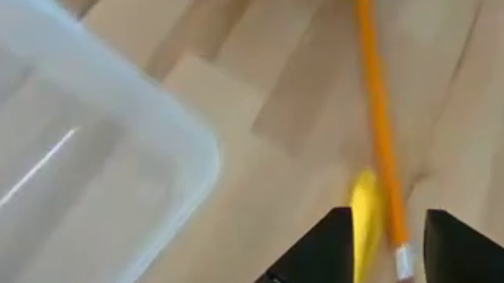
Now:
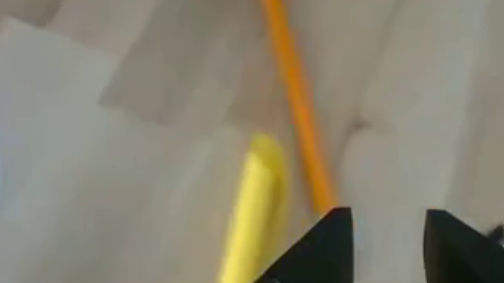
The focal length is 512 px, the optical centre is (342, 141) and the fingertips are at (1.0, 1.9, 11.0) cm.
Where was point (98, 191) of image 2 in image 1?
[250, 201]
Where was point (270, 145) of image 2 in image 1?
[366, 182]
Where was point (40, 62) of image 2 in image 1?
[210, 91]
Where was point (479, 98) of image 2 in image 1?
[499, 167]
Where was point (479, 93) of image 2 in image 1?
[499, 163]
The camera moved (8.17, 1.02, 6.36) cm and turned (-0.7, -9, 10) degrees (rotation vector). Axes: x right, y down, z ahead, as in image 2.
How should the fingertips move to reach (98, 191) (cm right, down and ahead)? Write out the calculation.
Match in image 1: (250, 201)
Lens distortion: small
With the camera's turn undone = (250, 201) rotated by (0.7, 9, -10) degrees = (342, 202)
Disparity in x = 342 - 98 = 244 px
Pixels from centre = 342 - 342 = 0 px
Depth = (focal length · move right - pixels from centre · move ahead) / disparity = (512 · 8.17 - 0 · 6.36) / 244 = (4183.04 - 0) / 244 = 4183.04 / 244 = 17.1 cm
Right of the camera = (x - centre x) · depth / focal length = (98 - 342) · 17.1 / 512 = -8.1 cm
Down from the camera = (y - centre y) · depth / focal length = (191 - 141) · 17.1 / 512 = 1.7 cm
Offset = (right, down, depth) - fingertips = (-8.1, 1.7, 17.1) - (1.0, 1.9, 11.0) = (-9.1, -0.2, 6.1) cm
Would closing now pinch that exact spot? no
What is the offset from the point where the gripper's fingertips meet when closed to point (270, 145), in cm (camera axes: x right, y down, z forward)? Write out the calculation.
Match in image 1: (366, 182)
Lens distortion: small
With the camera's turn undone = (366, 182) rotated by (0.7, 9, -10) degrees = (454, 165)
Disparity in x = 454 - 270 = 184 px
Pixels from centre = 454 - 342 = 112 px
Depth = (focal length · move right - pixels from centre · move ahead) / disparity = (512 · 8.17 - 112 · 6.36) / 184 = (4183.04 - 712.32) / 184 = 3470.72 / 184 = 18.9 cm
Right of the camera = (x - centre x) · depth / focal length = (270 - 342) · 18.9 / 512 = -2.7 cm
Down from the camera = (y - centre y) · depth / focal length = (145 - 141) · 18.9 / 512 = 0.1 cm
Offset = (right, down, depth) - fingertips = (-2.7, 0.1, 18.9) - (1.0, 1.9, 11.0) = (-3.7, -1.8, 7.9) cm
Would closing now pinch that exact spot? no
